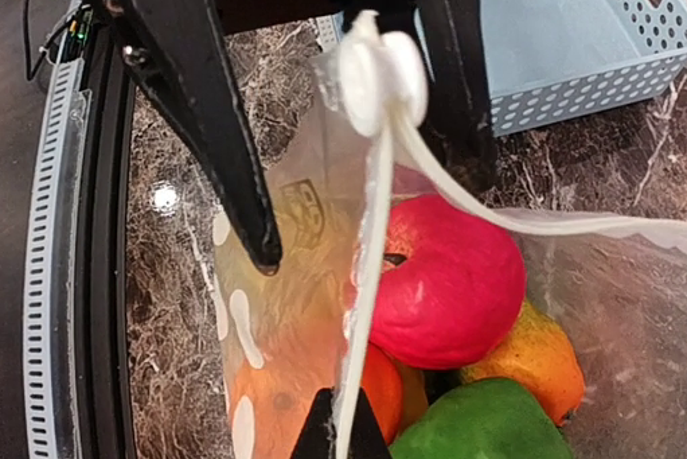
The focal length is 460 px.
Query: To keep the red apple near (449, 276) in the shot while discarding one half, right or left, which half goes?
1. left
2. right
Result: 1. left
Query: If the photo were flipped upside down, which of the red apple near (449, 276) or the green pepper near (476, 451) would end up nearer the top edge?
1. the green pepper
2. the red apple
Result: 1. the green pepper
